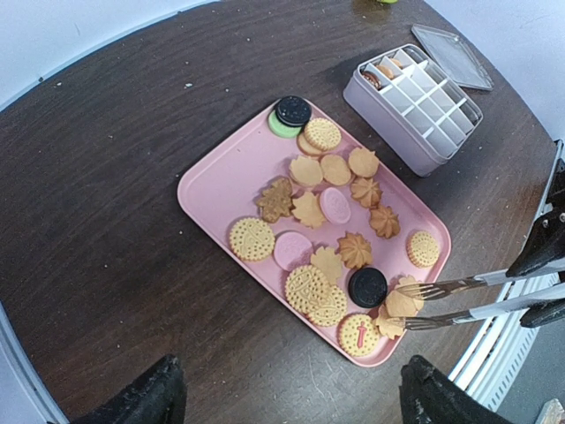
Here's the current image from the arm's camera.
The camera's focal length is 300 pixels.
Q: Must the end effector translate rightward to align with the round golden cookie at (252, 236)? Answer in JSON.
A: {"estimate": false}
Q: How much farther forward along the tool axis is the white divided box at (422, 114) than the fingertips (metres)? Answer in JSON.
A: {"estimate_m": 0.336}
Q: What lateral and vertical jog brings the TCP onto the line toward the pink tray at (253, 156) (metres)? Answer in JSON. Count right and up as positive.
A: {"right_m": -0.047, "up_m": 0.013}
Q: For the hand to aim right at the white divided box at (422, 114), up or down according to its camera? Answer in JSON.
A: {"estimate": "up"}
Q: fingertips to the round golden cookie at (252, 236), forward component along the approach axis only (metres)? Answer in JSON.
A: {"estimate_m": 0.211}
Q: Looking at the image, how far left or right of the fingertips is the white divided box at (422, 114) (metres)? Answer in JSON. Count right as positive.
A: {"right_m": 0.180}
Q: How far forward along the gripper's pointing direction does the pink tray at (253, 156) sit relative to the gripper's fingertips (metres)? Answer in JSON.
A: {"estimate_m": 0.287}
